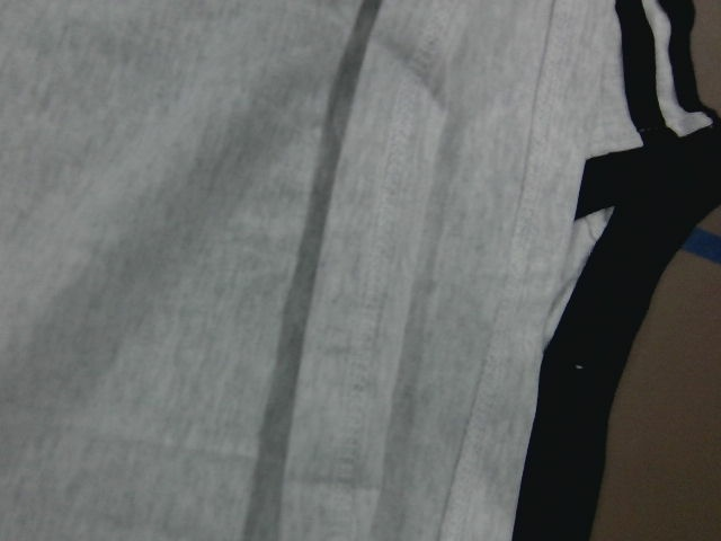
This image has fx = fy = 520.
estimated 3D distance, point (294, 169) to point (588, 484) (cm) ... 14.0
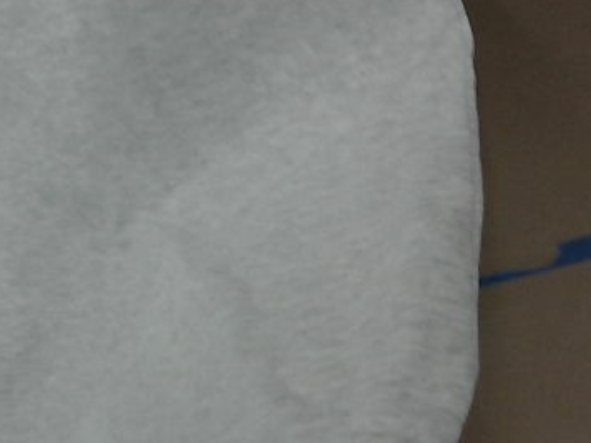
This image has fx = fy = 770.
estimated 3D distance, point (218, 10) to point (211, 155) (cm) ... 6.5
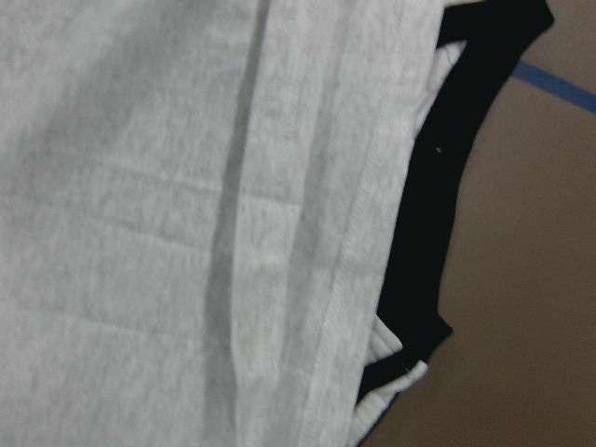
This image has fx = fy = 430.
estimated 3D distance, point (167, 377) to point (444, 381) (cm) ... 13.3
